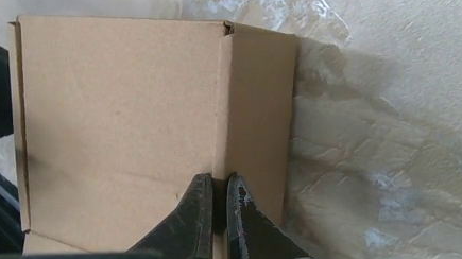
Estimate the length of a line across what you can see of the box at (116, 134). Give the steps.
Actual size ≈ 12.4 cm
Edges: (15, 134), (288, 134)
Size in pixels = 288 − 15 = 273 px
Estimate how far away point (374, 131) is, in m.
0.172
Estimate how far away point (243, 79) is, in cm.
14.3
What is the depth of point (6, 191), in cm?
44.4
